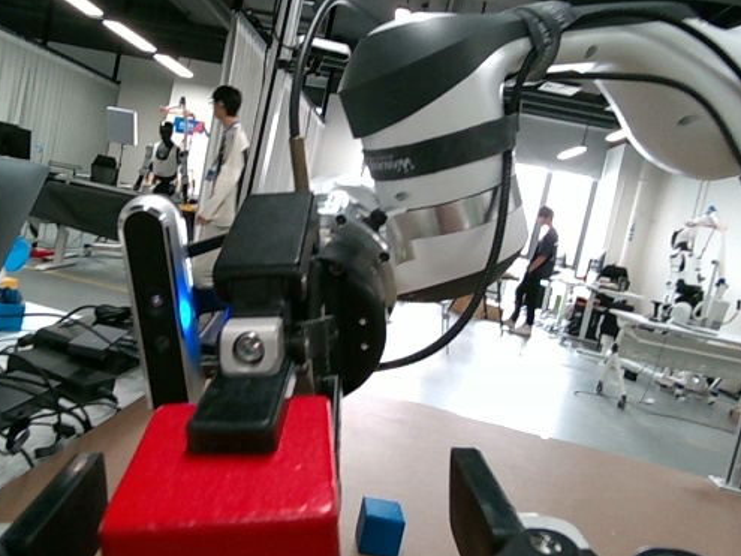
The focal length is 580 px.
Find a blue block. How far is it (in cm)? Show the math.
Pixel: (380, 523)
Endpoints: (358, 523), (402, 532)
Size in the image = √((402 - 358)² + (532 - 523)²) = 45 px
Real size ≈ 5.5 cm
Depth = focal length · real size / size in the image = 580 · 5.5 / 45 = 70.9 cm
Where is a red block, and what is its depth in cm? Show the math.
Pixel: (195, 523)
Endpoints: (114, 496), (337, 496)
Size in the image = 337 - 114 = 223 px
Real size ≈ 4.9 cm
Depth = focal length · real size / size in the image = 580 · 4.9 / 223 = 12.7 cm
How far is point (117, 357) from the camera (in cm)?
108.0
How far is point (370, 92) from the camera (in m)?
0.370
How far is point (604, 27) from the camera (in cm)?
41.0
